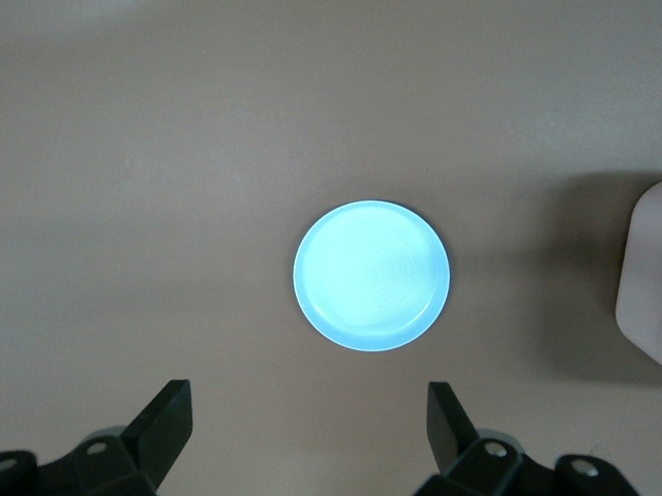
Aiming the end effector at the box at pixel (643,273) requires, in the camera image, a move up.
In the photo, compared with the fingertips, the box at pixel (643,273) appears higher.
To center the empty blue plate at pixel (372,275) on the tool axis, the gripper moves 6 cm to the right and 1 cm up.
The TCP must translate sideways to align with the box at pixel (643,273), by 33 cm to the right.
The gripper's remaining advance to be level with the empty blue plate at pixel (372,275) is 33 cm.
